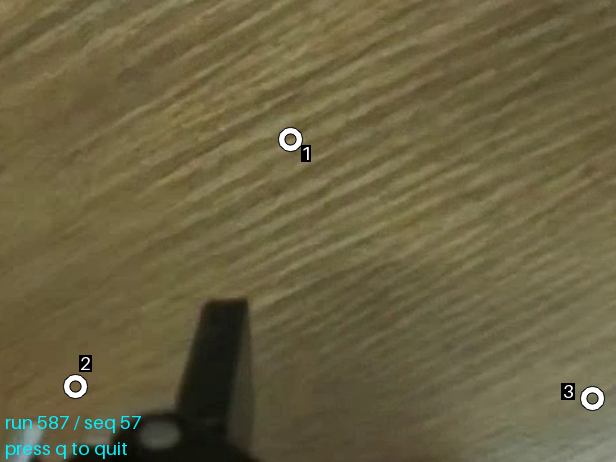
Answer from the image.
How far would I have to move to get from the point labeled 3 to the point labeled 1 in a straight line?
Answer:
About 3.5 inches.
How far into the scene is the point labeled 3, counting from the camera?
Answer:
It's roughly 8.5 inches from the lens.
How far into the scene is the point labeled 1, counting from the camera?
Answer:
The camera is 8.0 inches from the point labeled 1.
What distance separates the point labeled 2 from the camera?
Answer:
About 9.0 inches.
